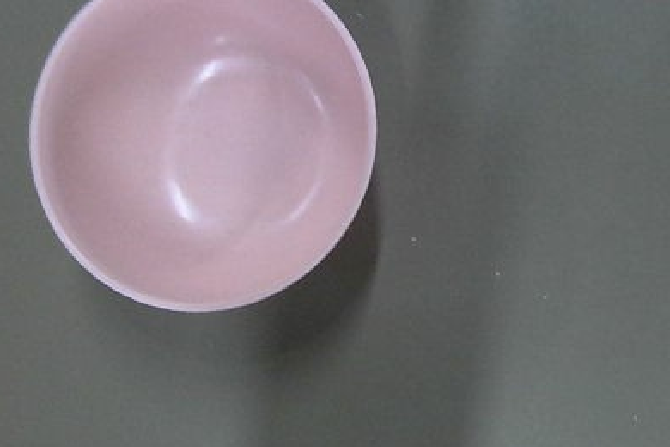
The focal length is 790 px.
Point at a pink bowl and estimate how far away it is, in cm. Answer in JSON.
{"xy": [203, 122], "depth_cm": 35.5}
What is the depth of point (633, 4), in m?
0.347
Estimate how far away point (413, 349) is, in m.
0.342
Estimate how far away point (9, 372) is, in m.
0.355
